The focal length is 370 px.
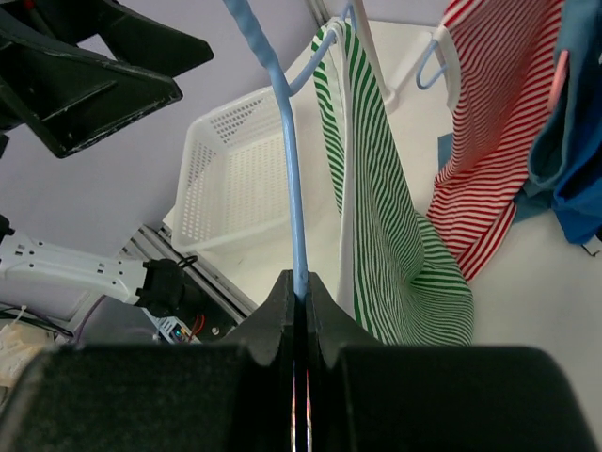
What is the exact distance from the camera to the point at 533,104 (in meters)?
0.454

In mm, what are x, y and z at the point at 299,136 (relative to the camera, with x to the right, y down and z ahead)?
(-12, -209, 819)

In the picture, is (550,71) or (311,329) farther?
(550,71)

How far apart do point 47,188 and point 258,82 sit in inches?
21.70

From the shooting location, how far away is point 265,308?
0.329 feet

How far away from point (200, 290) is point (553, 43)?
0.653 meters

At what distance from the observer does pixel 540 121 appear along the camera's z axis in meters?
0.454

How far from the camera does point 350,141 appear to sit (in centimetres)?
21.2

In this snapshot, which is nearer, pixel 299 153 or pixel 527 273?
pixel 527 273

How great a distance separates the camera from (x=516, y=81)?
0.432 meters

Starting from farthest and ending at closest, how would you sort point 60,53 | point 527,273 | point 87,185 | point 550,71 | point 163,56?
point 87,185 > point 527,273 > point 550,71 > point 163,56 > point 60,53

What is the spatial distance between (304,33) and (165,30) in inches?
31.77

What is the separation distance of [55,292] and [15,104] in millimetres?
758

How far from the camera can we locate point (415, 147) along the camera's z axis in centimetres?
67.7

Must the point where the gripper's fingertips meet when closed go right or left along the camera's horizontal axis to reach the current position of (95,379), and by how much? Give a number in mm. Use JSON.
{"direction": "left", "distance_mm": 16}

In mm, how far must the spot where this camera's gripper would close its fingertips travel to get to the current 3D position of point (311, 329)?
62

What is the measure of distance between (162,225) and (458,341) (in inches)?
30.13

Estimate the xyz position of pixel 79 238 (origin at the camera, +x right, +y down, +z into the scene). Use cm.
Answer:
(-50.5, 1.9, 81.8)

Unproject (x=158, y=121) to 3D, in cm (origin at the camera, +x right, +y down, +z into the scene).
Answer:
(-33.1, -24.4, 82.9)

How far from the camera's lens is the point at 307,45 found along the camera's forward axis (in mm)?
1022

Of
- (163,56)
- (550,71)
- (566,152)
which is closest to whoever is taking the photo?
(163,56)

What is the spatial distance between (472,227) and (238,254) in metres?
0.432

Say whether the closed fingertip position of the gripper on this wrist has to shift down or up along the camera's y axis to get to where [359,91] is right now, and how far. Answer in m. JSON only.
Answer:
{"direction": "up", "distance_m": 0.102}

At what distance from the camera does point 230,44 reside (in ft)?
2.845

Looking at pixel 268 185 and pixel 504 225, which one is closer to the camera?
pixel 504 225

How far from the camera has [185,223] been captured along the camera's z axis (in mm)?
715

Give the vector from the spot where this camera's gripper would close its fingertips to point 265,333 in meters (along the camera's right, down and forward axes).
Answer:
(-0.007, 0.004, -0.066)
